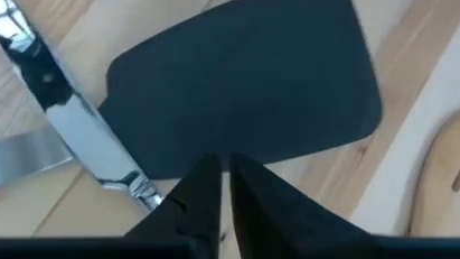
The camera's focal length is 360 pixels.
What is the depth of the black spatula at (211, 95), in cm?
16.0
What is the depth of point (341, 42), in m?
0.157
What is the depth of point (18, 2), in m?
0.167
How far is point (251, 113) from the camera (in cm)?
16.5
